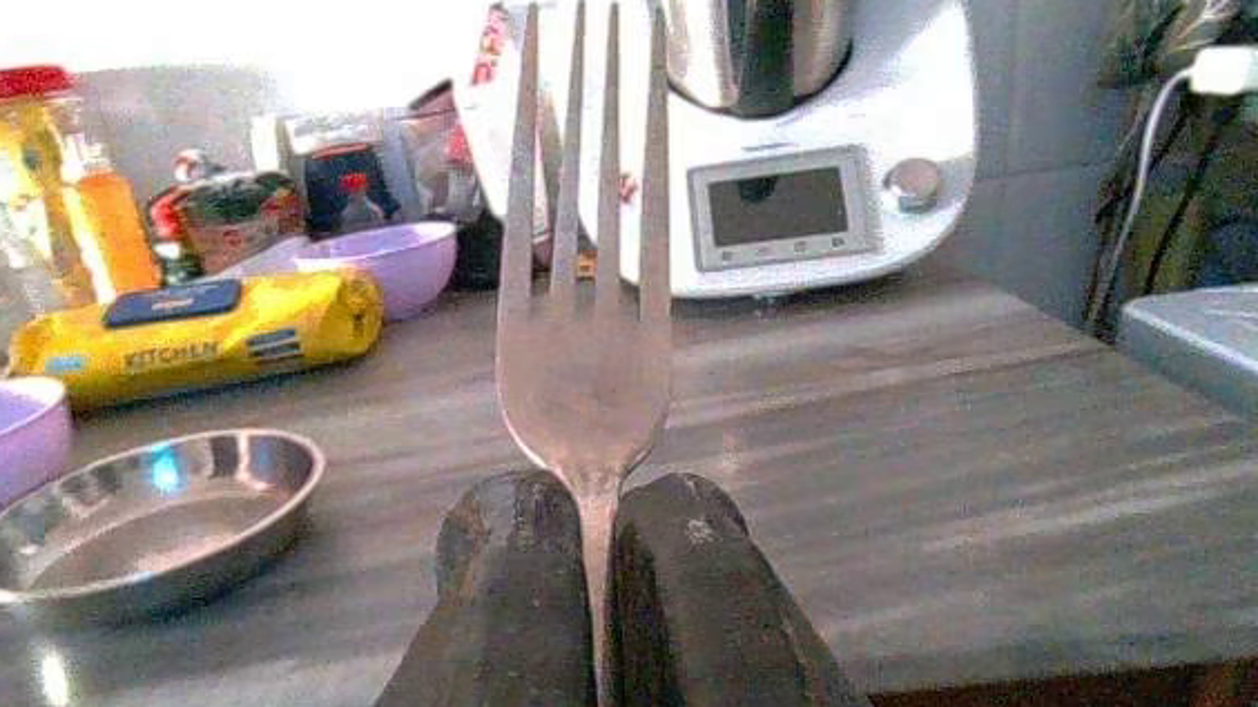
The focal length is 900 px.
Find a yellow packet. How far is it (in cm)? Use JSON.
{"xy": [288, 322], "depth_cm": 59.7}
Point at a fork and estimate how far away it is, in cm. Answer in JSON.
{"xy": [581, 364], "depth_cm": 12.0}
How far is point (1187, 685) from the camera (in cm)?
26.7
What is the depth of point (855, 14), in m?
0.639
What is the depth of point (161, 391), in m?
0.618
